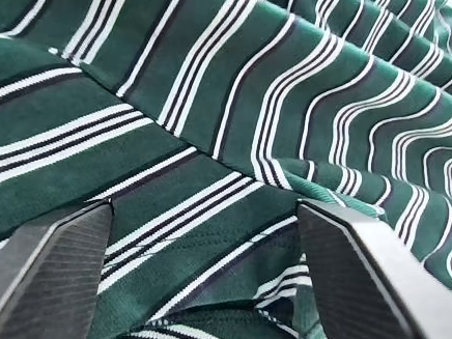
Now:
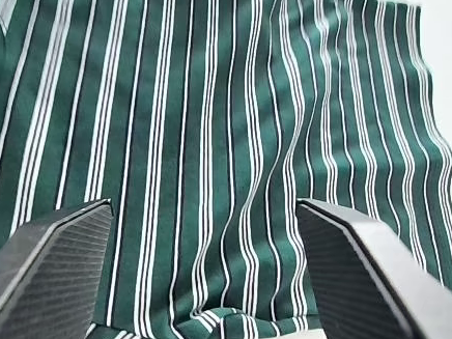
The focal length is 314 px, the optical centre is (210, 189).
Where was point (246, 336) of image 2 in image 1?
out of view
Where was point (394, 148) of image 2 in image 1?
out of view
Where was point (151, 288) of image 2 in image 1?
out of view
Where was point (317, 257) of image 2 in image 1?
on the gripper
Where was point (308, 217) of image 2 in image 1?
on the gripper
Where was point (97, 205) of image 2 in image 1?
on the gripper
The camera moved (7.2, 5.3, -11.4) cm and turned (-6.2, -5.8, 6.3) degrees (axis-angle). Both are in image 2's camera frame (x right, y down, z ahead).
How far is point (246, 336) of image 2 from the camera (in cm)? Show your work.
Match in image 1: out of view, so can't triangulate
Depth: about 18.7 cm
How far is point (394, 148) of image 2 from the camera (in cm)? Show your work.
Match in image 1: out of view, so can't triangulate
Depth: about 26.5 cm
